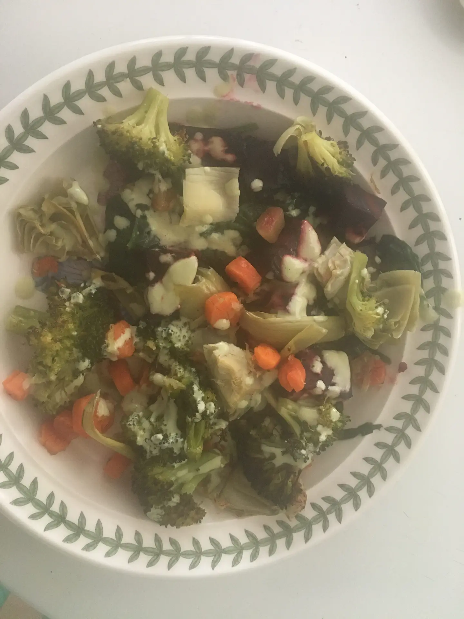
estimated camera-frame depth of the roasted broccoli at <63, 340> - 26.3 cm
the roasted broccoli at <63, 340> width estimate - 4.5 cm
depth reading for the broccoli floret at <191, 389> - 26.7 cm
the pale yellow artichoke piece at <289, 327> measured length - 4.8 cm
